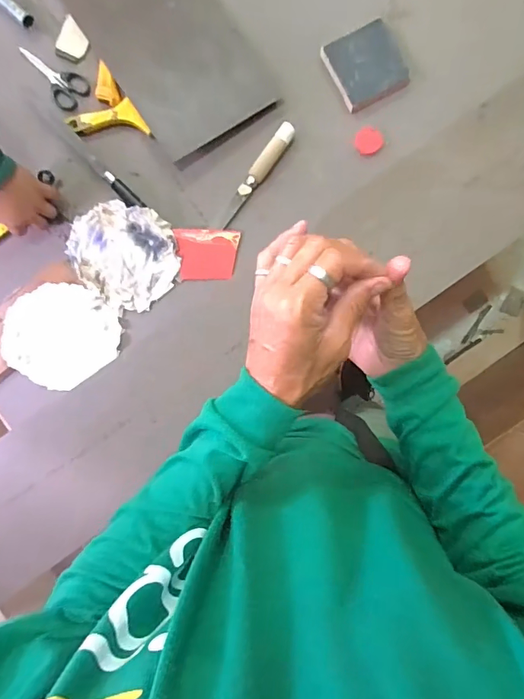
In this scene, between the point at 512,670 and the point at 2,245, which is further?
the point at 2,245

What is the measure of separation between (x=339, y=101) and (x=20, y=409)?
75.5 centimetres

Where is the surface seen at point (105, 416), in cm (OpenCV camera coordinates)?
(-26.2, 11.8, 76.0)

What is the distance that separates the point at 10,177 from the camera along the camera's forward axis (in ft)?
2.291

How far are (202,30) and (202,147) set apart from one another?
7.92 inches

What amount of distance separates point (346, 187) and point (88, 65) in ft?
1.610

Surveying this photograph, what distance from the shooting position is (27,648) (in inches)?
11.51

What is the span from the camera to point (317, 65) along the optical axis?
2.609ft

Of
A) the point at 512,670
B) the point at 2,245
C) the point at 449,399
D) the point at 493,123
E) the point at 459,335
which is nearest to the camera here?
the point at 512,670

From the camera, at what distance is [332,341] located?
0.998ft

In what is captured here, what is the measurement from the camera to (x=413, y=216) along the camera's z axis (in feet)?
2.462

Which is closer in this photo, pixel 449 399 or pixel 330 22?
pixel 449 399

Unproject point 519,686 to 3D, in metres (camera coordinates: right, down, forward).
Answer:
(0.104, 0.136, 0.159)

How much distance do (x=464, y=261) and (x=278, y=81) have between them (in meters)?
0.444

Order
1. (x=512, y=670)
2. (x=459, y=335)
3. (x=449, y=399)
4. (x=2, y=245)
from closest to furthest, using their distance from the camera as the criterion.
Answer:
(x=512, y=670)
(x=449, y=399)
(x=2, y=245)
(x=459, y=335)

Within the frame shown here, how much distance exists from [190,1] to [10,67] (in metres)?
0.331

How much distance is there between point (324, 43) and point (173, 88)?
277 millimetres

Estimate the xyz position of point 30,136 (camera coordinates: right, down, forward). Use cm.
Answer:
(-38.6, -35.2, 80.2)

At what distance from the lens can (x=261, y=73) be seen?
0.794 meters

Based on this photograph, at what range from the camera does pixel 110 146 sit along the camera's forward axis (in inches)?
31.60

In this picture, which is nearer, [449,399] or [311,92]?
[449,399]

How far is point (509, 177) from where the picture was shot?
0.720 meters

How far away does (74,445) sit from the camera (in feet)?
2.471
